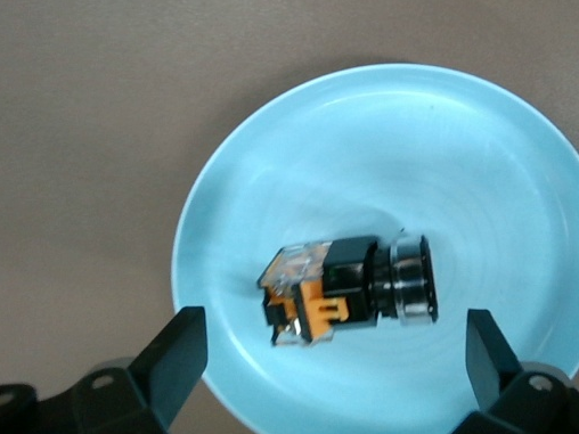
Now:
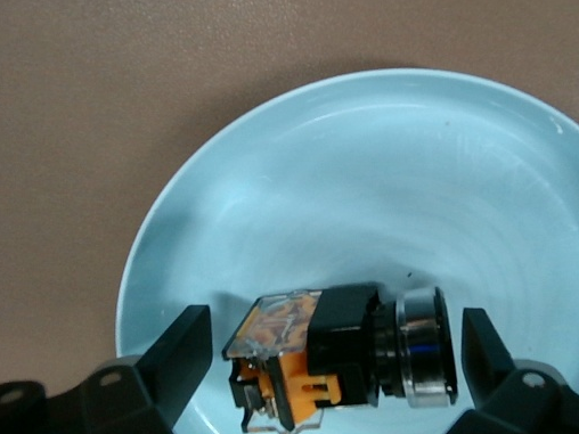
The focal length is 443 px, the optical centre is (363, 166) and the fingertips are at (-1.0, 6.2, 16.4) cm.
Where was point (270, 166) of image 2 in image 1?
[290, 142]
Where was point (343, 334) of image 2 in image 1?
[350, 269]
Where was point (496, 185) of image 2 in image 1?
[472, 156]
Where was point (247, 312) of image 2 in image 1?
[273, 257]
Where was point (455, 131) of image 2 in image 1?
[438, 113]
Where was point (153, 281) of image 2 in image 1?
[199, 236]
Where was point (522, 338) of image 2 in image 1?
[495, 283]
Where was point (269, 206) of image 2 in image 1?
[289, 175]
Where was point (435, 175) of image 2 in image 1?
[423, 149]
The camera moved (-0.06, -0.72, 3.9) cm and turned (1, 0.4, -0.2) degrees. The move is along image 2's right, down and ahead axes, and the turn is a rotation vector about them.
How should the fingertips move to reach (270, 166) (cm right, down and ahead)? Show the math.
Same point in image 1: (290, 142)
Lens distortion: small
Without the rotation = (290, 142) rotated by (-1, -0.4, 0.2) degrees = (287, 149)
Disparity in x = 287 - 270 = 17 px
Pixels from centre = 287 - 363 = -76 px
Depth = (focal length * move right - pixels from centre * move ahead) / disparity = (443 * (-0.06) - (-76) * 3.9) / 17 = (-26.58 - (-296.4)) / 17 = 269.82 / 17 = 15.9 cm
Right of the camera = (x - centre x) * depth / focal length = (270 - 363) * 15.9 / 443 = -3.3 cm
Down from the camera = (y - centre y) * depth / focal length = (166 - 166) * 15.9 / 443 = 0.0 cm
Offset = (right, down, depth) - fingertips = (-3.3, 0.0, 15.9) - (-1.0, 6.2, 16.4) = (-2.3, -6.2, -0.5) cm
Between the fingers? no
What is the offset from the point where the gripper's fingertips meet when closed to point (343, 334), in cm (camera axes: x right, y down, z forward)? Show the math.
Same point in image 1: (350, 269)
Lens distortion: small
Without the rotation = (350, 269) rotated by (-1, -0.4, 0.2) degrees = (346, 277)
Disparity in y = 277 - 334 = -57 px
Pixels from centre = 277 - 166 = 111 px
Depth = (focal length * move down - pixels from centre * move ahead) / disparity = (443 * (-0.72) - 111 * 3.9) / (-57) = (-318.96 - 432.9) / (-57) = -751.86 / (-57) = 13.2 cm
Right of the camera = (x - centre x) * depth / focal length = (343 - 363) * 13.2 / 443 = -0.6 cm
Down from the camera = (y - centre y) * depth / focal length = (334 - 166) * 13.2 / 443 = 5.0 cm
Offset = (right, down, depth) - fingertips = (-0.6, 5.0, 13.2) - (-1.0, 6.2, 16.4) = (0.4, -1.2, -3.2) cm
Between the fingers? maybe
